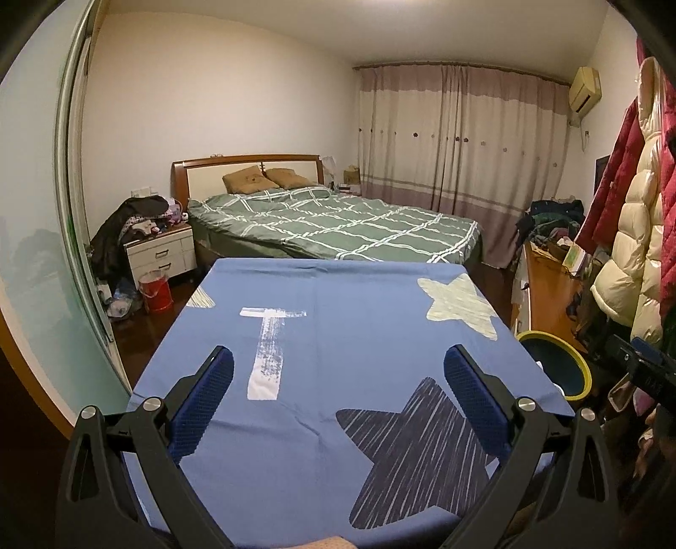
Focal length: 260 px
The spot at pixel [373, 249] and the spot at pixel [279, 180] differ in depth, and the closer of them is the spot at pixel [373, 249].
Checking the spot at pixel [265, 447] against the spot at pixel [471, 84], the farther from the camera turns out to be the spot at pixel [471, 84].
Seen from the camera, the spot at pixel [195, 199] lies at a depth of seven feet.
